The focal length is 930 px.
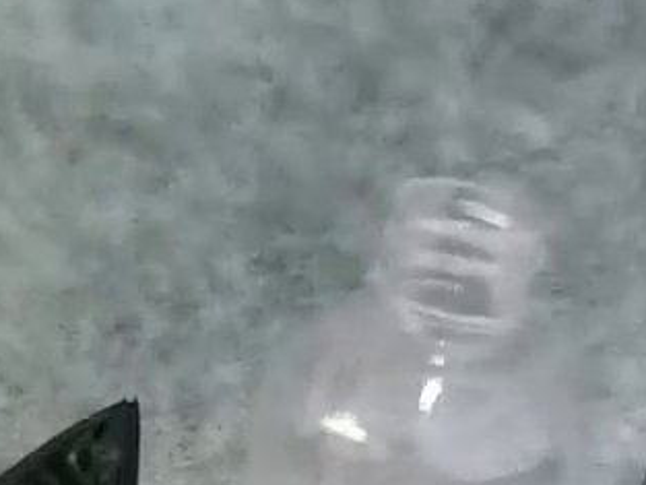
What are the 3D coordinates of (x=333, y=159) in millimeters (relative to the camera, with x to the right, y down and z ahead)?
(1, -12, 134)

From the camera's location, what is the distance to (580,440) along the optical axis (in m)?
0.153

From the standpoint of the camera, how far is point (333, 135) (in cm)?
13.3

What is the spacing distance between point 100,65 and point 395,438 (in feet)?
0.245

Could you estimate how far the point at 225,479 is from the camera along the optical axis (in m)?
0.152

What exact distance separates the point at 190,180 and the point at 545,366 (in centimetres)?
6.2

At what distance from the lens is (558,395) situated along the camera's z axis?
150 millimetres

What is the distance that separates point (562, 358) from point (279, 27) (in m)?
0.067

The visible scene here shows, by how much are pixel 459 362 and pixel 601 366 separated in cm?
2.2

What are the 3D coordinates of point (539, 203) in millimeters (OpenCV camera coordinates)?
(31, -6, 138)

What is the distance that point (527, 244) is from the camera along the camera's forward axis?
141 mm

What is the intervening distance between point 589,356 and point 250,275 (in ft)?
0.177

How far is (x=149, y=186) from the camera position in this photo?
0.133m

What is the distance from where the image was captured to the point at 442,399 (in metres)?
0.149

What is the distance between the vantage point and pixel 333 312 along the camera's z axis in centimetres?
14.3

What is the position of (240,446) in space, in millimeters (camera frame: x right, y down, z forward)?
(-13, 33, 150)

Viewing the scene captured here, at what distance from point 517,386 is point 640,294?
0.023m

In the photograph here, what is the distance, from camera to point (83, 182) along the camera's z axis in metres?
0.132
